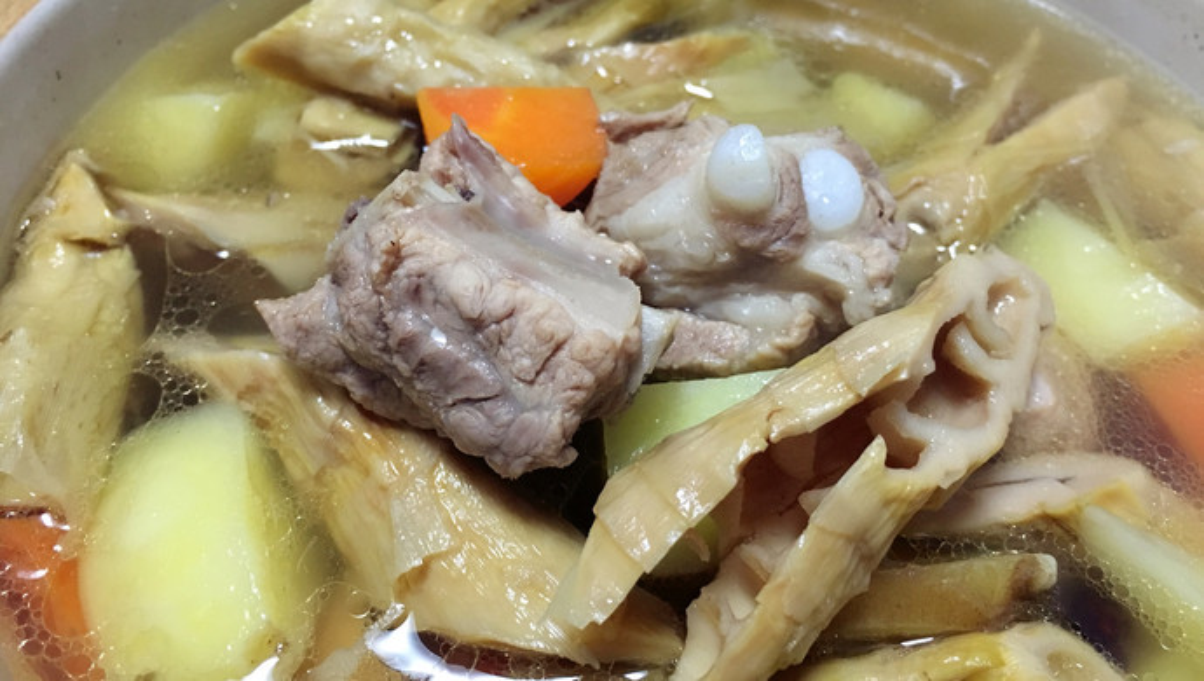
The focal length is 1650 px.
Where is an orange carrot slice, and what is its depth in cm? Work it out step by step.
Pixel: (527, 130)
Edges: (419, 93), (604, 158)
Size in the image = √((604 − 419)² + (158 − 93)²) = 196 px
True size ≈ 2.9 cm
Depth = focal length × true size ÷ size in the image = 1650 × 2.9 ÷ 196 = 24.4 cm
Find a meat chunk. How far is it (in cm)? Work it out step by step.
Pixel: (473, 309)
Edges: (330, 261), (637, 365)
Size in the image = √((637 − 330)² + (365 − 261)²) = 324 px
True size ≈ 4.0 cm
Depth = focal length × true size ÷ size in the image = 1650 × 4.0 ÷ 324 = 20.4 cm
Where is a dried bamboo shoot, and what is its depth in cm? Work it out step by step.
Pixel: (428, 519)
Edges: (177, 348), (665, 662)
Size in the image = √((665 − 177)² + (662 − 348)²) = 580 px
True size ≈ 7.4 cm
Depth = focal length × true size ÷ size in the image = 1650 × 7.4 ÷ 580 = 21.1 cm
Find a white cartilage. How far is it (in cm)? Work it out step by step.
Pixel: (742, 171)
Edges: (735, 126), (747, 213)
Size in the image = √((747 − 735)² + (213 − 126)²) = 88 px
True size ≈ 1.1 cm
Depth = focal length × true size ÷ size in the image = 1650 × 1.1 ÷ 88 = 20.6 cm
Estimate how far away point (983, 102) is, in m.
0.276
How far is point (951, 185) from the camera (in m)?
0.255
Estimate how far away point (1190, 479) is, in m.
0.230
